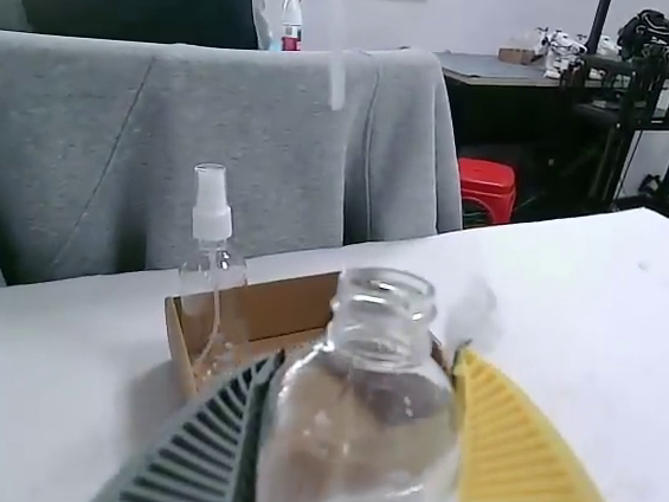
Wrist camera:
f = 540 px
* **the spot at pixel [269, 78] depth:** 18.1 in
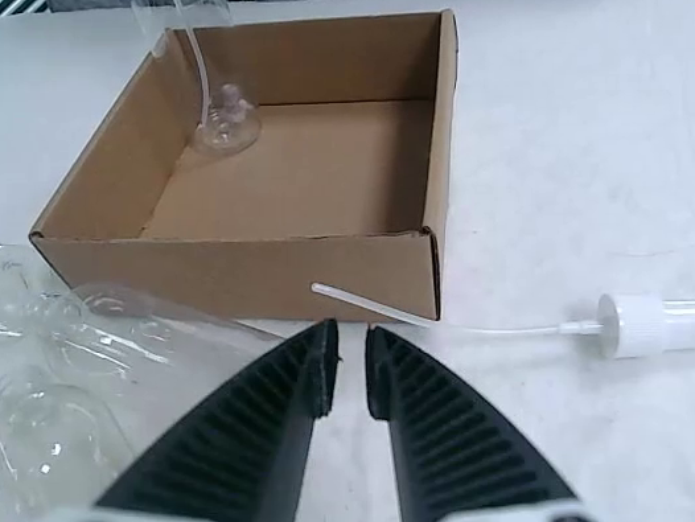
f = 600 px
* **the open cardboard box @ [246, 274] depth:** 8.6 in
